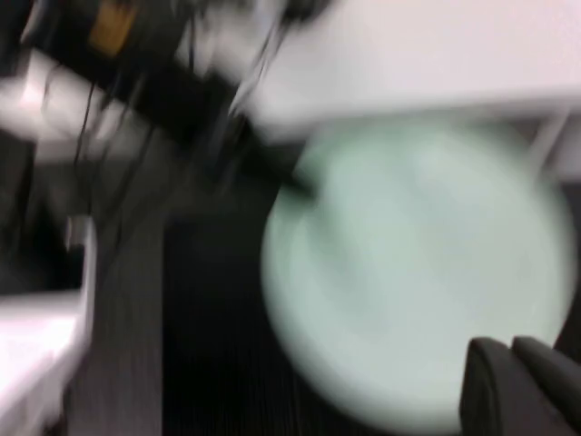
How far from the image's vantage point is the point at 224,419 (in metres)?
0.53

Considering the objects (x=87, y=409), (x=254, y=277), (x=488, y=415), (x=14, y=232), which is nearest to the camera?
(x=488, y=415)

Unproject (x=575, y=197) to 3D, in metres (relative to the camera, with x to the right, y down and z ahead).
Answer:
(0.356, -0.041, 0.692)

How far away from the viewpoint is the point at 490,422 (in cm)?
8.5

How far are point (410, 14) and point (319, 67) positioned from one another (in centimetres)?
16.3

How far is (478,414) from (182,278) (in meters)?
0.55

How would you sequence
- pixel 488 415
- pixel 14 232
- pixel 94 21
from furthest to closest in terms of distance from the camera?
pixel 14 232, pixel 94 21, pixel 488 415

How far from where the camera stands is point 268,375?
551 mm

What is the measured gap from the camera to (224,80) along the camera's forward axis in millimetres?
313

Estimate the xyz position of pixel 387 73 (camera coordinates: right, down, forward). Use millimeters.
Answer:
(124, -198, 697)

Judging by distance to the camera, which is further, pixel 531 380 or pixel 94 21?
pixel 94 21

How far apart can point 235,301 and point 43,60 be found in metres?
0.37

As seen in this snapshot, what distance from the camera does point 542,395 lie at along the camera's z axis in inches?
3.64

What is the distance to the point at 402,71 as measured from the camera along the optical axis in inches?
27.54

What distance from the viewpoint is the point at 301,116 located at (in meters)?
0.66

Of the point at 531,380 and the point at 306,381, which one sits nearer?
the point at 531,380

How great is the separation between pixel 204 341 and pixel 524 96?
0.51 m

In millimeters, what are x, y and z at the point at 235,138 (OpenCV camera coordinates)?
(-30, -52, 312)

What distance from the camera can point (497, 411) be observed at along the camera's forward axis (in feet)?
0.29

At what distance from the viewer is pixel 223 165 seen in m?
0.31

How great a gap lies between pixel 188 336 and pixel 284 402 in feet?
0.40

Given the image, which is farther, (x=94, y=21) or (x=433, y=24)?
(x=433, y=24)
